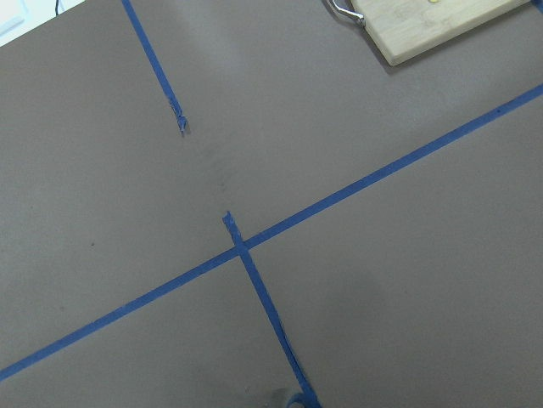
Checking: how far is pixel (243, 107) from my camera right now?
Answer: About 439 millimeters.
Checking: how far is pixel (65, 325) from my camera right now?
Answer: About 404 millimeters.
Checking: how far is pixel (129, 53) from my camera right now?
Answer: About 483 millimeters.
